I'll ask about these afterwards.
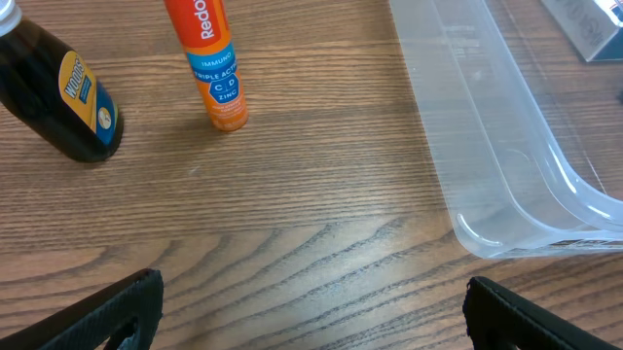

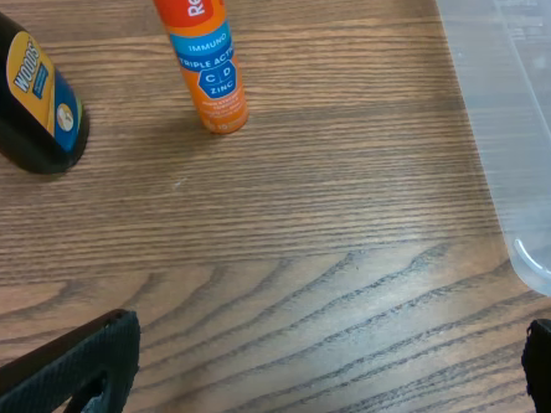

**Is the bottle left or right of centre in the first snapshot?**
Left.

